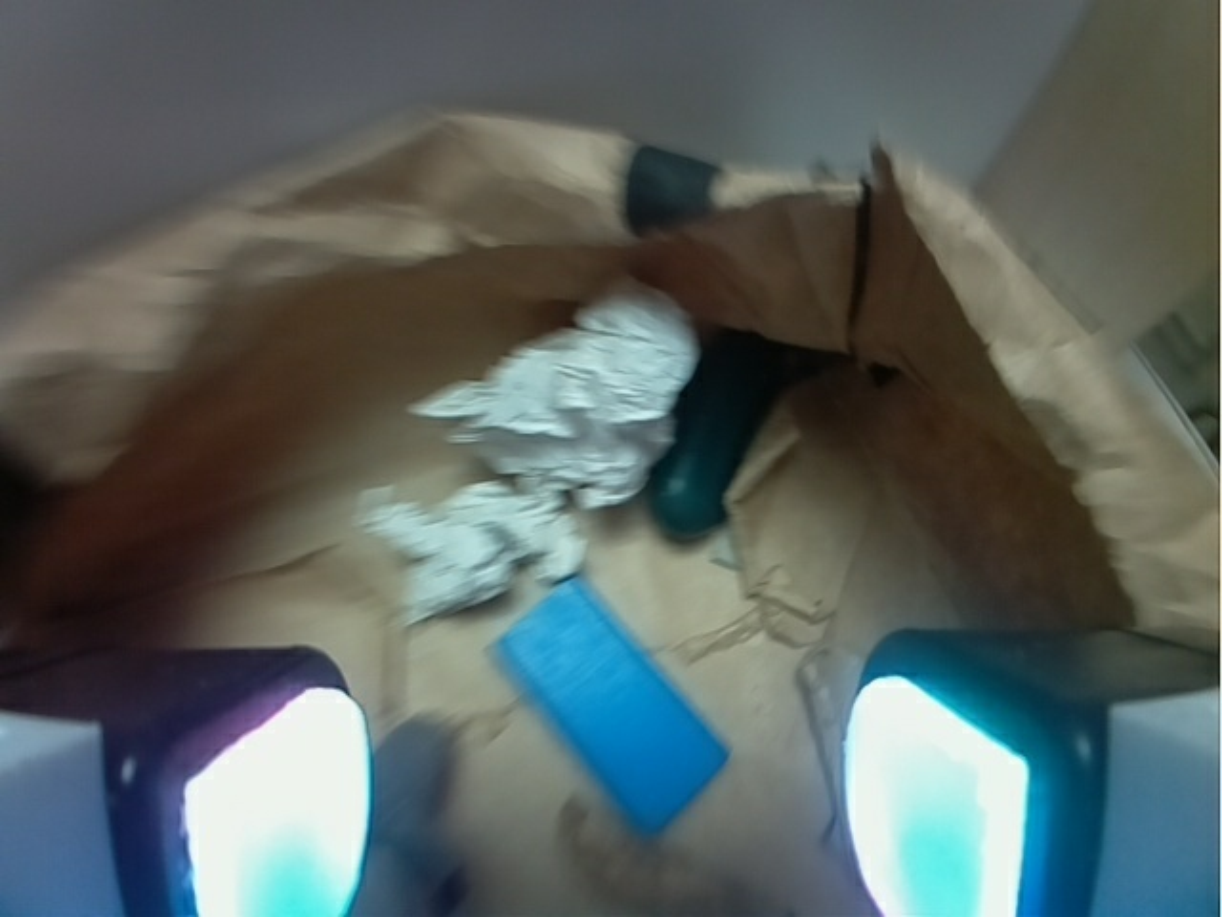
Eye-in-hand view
The distance between the lens and the blue block is 16.2 centimeters.
Along its longest axis, the blue block measures 6.2 centimeters.
The physical width of the blue block comes out to 3.0 centimeters.
